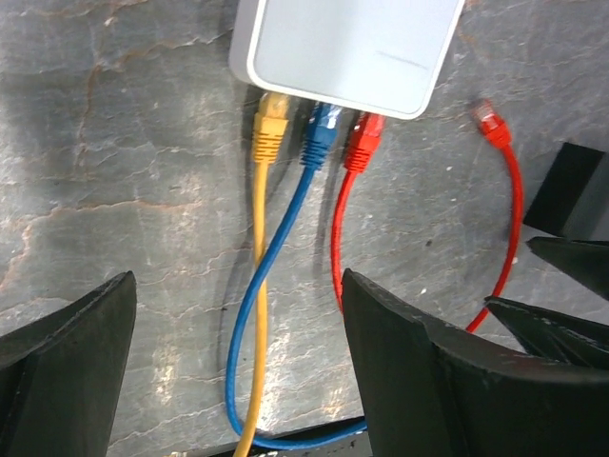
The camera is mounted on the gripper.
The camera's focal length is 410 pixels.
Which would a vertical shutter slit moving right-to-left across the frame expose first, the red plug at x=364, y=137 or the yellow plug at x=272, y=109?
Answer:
the red plug
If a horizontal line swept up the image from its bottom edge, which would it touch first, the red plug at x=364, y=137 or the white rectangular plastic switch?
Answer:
the red plug
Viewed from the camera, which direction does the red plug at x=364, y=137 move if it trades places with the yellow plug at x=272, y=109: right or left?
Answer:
left
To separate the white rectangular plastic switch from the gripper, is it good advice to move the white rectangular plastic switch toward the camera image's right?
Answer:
yes
